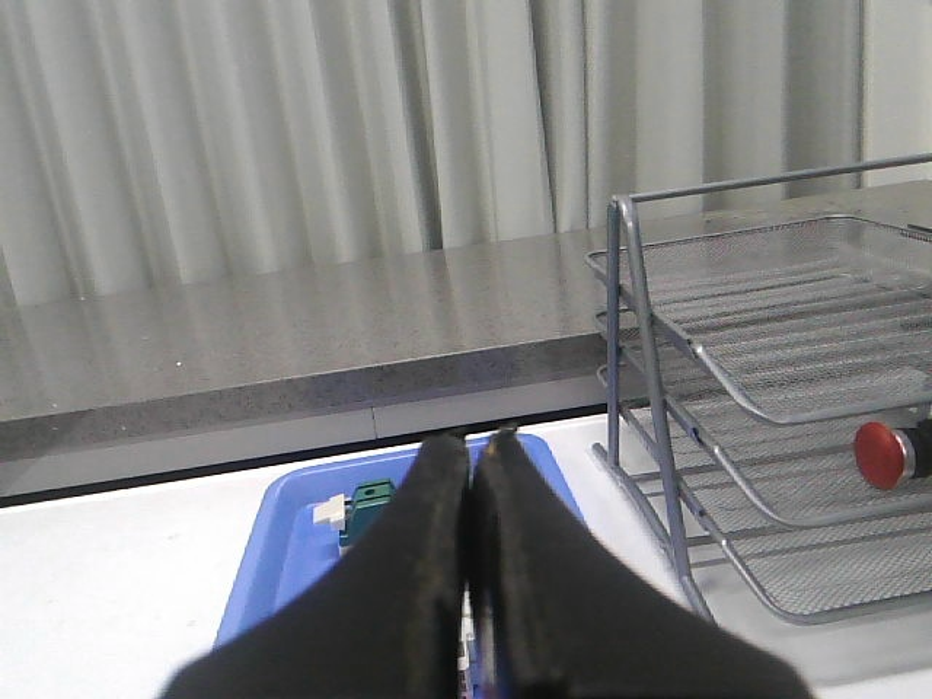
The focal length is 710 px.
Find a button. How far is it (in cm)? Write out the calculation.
Location: (880, 453)
Endpoints: (892, 428), (896, 486)
Span in pixels = sqrt((896 - 892)^2 + (486 - 428)^2) = 58 px
Physical span: about 3.2 cm
Distance = focal length * physical span / span in pixels = 710 * 3.2 / 58 = 39.2 cm
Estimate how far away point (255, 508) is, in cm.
67.6
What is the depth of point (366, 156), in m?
1.353
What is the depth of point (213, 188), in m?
1.335
